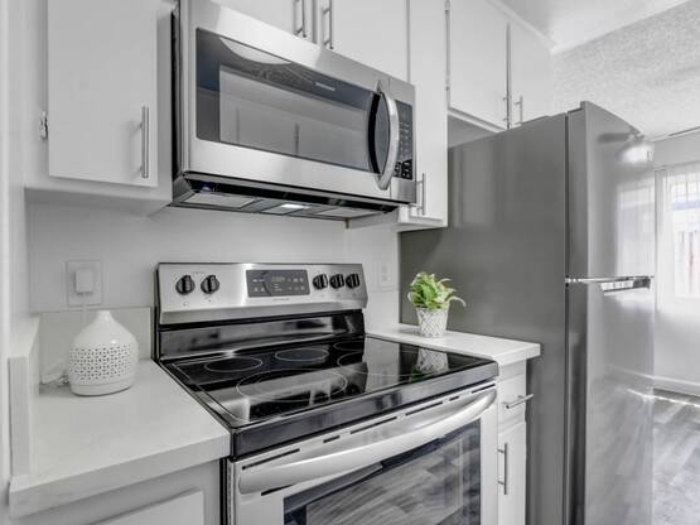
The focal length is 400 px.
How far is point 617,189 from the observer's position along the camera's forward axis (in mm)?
1486

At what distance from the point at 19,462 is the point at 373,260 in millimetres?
1424

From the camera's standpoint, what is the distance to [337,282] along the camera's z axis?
1.59 metres

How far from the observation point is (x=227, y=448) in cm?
70

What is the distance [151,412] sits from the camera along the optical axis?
0.81m

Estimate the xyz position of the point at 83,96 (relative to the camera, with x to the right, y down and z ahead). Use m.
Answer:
(-0.58, -0.36, 0.86)

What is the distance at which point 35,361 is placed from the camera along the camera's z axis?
0.83m

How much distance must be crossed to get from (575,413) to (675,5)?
6.22ft

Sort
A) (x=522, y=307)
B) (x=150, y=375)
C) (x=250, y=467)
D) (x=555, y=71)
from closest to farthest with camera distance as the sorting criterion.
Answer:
(x=250, y=467), (x=150, y=375), (x=522, y=307), (x=555, y=71)

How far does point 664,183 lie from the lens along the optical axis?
4008 mm

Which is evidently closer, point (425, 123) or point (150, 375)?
point (150, 375)

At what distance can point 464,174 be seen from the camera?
1664 mm

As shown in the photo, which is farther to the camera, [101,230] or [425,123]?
[425,123]

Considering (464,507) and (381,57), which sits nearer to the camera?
(464,507)

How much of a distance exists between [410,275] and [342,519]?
46.3 inches

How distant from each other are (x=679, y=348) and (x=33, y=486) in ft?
16.5

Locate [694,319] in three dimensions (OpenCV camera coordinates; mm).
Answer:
(3248, 541, 3870)

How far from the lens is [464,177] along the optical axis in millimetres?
1664

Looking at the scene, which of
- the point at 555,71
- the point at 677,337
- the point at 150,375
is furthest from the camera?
the point at 677,337

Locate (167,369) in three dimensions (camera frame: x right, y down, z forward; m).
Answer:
(-0.52, 0.30, 1.12)

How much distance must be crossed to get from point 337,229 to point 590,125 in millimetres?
973

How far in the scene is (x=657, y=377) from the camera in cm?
406

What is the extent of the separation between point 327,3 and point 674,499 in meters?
2.82
